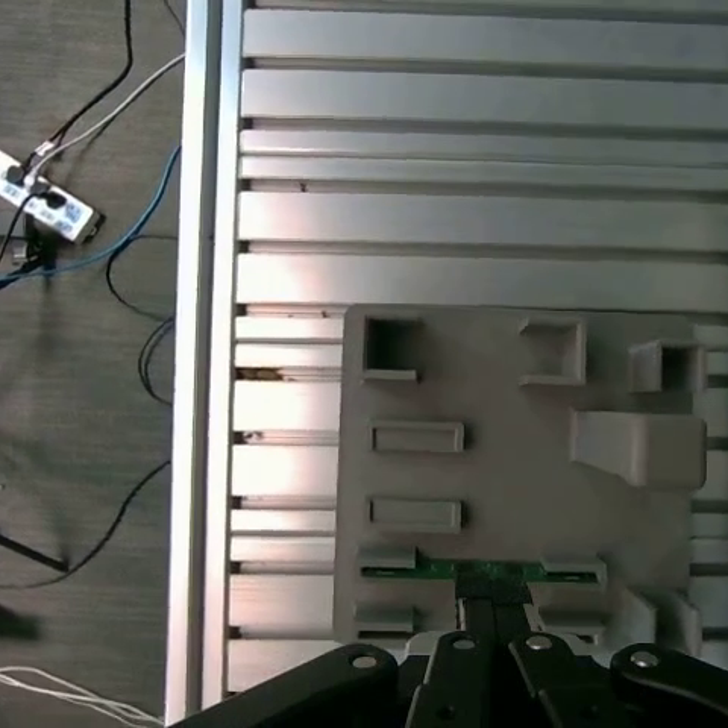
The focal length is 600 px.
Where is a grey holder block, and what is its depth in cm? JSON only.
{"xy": [655, 451], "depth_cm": 23.1}
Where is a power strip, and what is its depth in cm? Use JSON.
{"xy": [72, 219], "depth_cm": 117.8}
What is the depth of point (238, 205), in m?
0.38
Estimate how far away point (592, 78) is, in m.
0.39
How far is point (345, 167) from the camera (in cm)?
37.9
